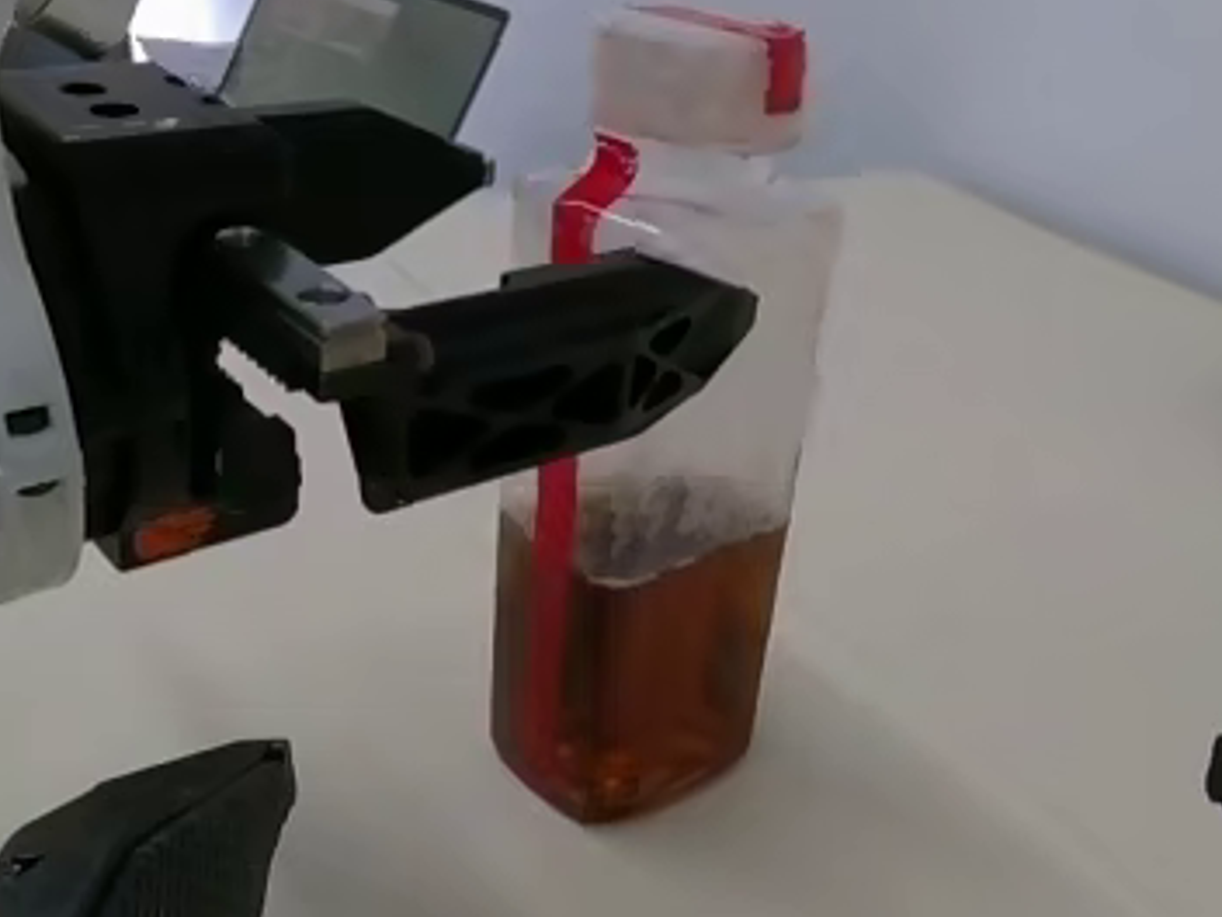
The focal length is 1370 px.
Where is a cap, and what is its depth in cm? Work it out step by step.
Position in the image: (685, 78)
Edge pixels: (593, 65), (804, 91)
Apparent size = sqrt((804 - 593)^2 + (91 - 65)^2) = 213 px
Real size: about 3.6 cm
Distance from the camera = focal length * real size / apparent size = 1370 * 3.6 / 213 = 23.2 cm
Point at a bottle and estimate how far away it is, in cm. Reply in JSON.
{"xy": [640, 550], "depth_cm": 26.6}
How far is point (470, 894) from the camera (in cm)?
27.5
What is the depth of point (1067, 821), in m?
0.314
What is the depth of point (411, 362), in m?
0.170
